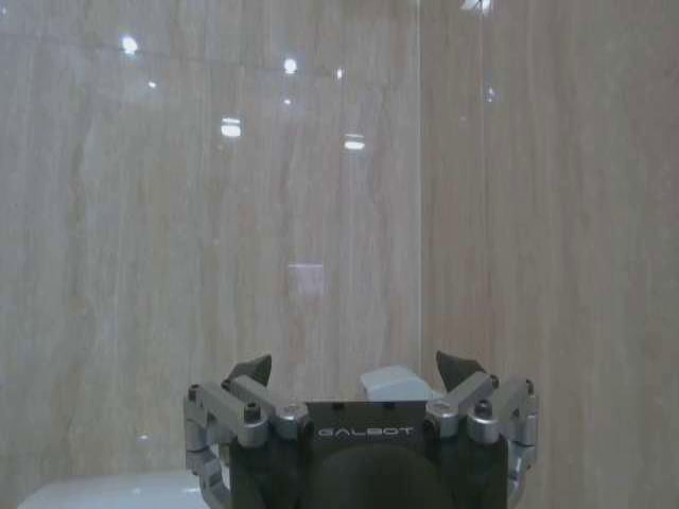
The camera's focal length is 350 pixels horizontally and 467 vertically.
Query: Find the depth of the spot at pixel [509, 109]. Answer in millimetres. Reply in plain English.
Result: From the viewpoint of this photo, the spot at pixel [509, 109] is 512 millimetres away.
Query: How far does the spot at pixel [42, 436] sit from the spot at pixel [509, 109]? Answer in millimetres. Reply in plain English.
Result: distance from the spot at pixel [509, 109] to the spot at pixel [42, 436] is roughly 911 millimetres
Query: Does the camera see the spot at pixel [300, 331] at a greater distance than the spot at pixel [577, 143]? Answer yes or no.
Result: Yes.
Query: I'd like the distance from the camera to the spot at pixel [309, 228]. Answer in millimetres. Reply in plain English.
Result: The spot at pixel [309, 228] is at a depth of 776 millimetres.
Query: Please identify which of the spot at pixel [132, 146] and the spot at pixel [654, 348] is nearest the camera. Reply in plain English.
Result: Measured from the camera, the closer of the spot at pixel [132, 146] and the spot at pixel [654, 348] is the spot at pixel [654, 348].
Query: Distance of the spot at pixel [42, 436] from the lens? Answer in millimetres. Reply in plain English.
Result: The depth of the spot at pixel [42, 436] is 636 millimetres.
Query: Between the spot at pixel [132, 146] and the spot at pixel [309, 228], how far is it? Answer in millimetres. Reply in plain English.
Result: Straight-line distance, the spot at pixel [309, 228] to the spot at pixel [132, 146]: 390 millimetres.
